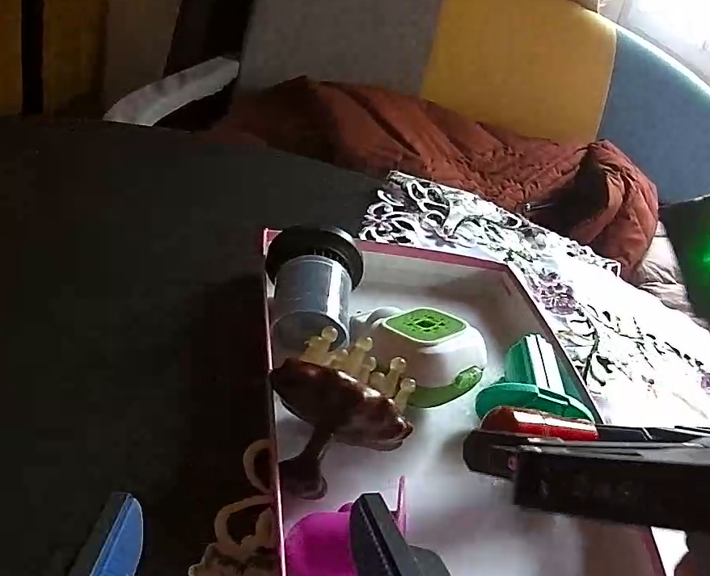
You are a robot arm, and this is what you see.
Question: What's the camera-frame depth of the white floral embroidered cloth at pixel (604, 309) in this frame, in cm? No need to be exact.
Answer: 44

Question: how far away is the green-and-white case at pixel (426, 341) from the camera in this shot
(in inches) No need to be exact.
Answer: 9

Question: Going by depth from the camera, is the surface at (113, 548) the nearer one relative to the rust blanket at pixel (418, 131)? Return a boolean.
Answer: true

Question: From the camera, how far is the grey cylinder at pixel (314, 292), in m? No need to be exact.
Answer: 0.25

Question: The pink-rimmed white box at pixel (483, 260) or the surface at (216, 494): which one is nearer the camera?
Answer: surface at (216, 494)

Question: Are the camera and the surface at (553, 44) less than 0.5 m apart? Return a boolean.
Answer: false

